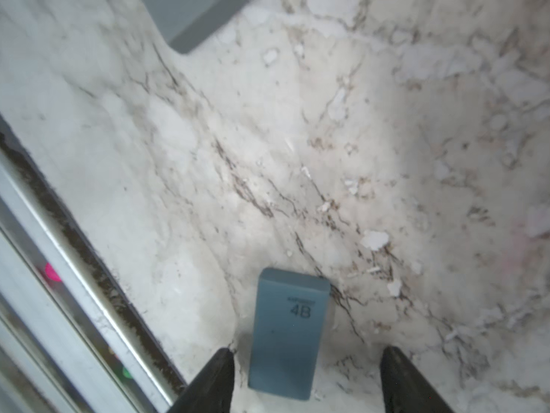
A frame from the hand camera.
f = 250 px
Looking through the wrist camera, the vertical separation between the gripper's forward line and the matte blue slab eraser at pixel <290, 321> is 2.0 cm up.
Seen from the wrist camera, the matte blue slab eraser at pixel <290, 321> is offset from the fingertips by 0.4 cm left.
